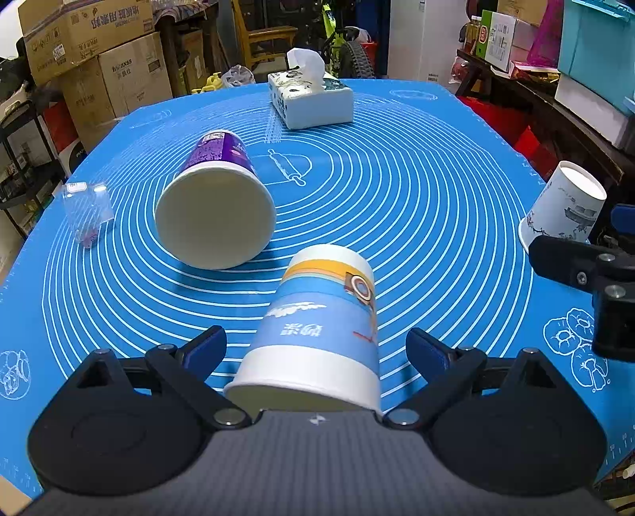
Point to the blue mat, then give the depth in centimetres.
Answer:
(417, 206), 25 centimetres
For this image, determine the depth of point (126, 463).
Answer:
~4 centimetres
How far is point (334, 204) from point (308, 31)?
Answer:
~151 centimetres
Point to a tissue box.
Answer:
(310, 95)
